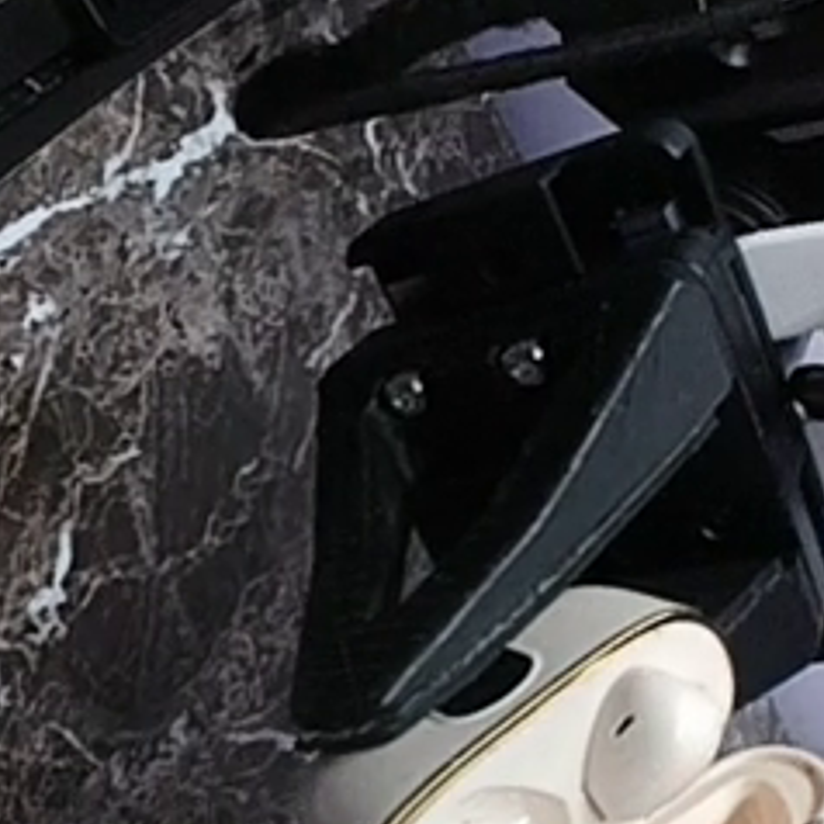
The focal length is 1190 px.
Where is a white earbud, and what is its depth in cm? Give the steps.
Position in the image: (663, 728)
Edge pixels: (614, 818), (684, 679)
Apparent size = √((684 - 614)² + (818 - 679)²) = 156 px
Real size ≈ 1.7 cm
Depth = focal length · real size / apparent size = 1190 · 1.7 / 156 = 13.0 cm
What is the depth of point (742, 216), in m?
0.229
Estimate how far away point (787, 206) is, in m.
0.242
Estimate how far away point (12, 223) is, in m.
0.293
